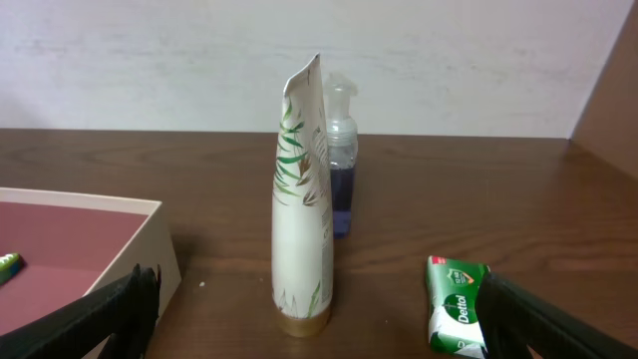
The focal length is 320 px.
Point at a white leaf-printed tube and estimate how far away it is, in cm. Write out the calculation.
Location: (302, 205)
Edges: (273, 195), (330, 195)
Size in pixels = 330 - 273 = 57 px
True size: about 3.7 cm
Depth = focal length * true size / size in pixels = 320 * 3.7 / 57 = 20.8 cm
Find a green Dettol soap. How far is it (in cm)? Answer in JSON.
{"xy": [455, 275], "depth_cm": 29.0}
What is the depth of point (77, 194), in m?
0.266
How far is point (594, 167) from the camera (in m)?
0.545
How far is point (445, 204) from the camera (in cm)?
43.1
